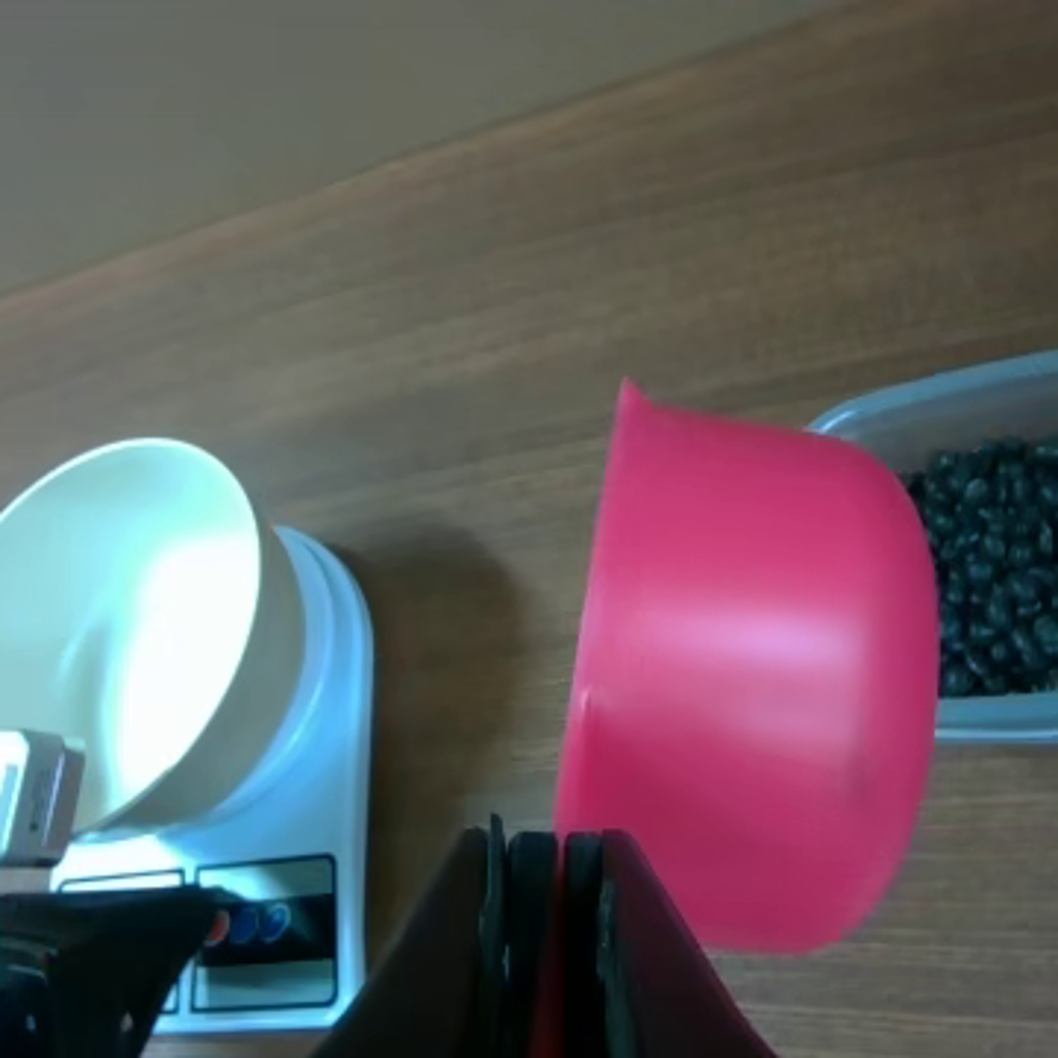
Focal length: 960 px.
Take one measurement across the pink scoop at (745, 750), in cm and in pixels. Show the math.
Actual size ≈ 6.9 cm
Endpoints: (714, 946), (797, 433)
Apparent size = √((797 − 714)² + (946 − 433)²) = 520 px
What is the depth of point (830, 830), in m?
0.111
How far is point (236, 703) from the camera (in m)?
0.335
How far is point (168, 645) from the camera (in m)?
0.428
